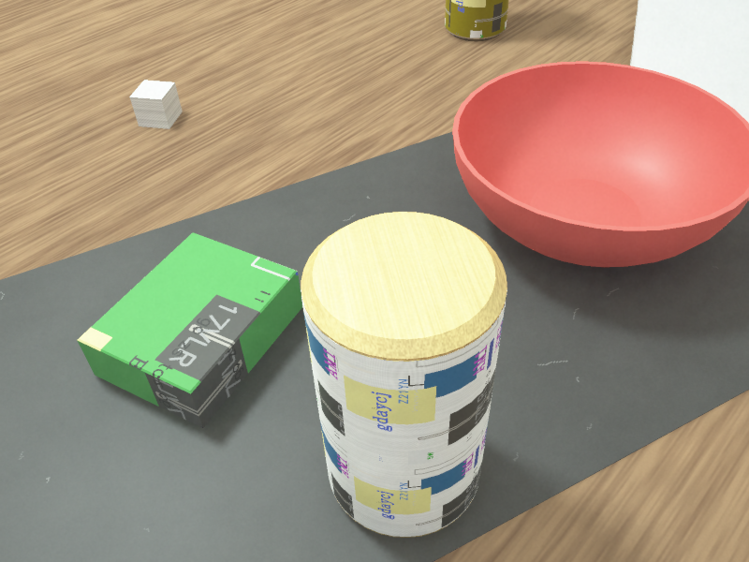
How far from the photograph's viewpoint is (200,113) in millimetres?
526

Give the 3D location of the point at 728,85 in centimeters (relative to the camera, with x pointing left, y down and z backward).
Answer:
(-25.6, -14.1, -50.6)

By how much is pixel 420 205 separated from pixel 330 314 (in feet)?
0.787

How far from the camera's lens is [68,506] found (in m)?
0.301

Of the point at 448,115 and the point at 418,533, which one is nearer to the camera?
the point at 418,533

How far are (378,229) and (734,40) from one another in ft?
1.510

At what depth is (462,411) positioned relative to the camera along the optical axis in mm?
230

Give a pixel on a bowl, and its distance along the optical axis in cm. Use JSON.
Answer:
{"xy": [602, 161], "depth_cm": 45.2}

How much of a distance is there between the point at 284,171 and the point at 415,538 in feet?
0.878

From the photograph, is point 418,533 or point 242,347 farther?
point 242,347

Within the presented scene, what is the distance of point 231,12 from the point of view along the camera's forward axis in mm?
651

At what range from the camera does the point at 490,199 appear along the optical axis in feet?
1.175

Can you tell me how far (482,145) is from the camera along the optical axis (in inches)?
17.03

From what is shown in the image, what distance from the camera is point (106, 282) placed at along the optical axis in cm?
39.8

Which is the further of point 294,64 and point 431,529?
point 294,64

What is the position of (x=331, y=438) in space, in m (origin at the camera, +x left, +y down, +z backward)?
(0.016, 0.058, -0.256)

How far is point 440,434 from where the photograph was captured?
0.762 feet

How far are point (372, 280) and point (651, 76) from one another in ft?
0.987

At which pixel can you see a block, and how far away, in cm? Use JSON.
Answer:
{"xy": [156, 104], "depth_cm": 49.9}
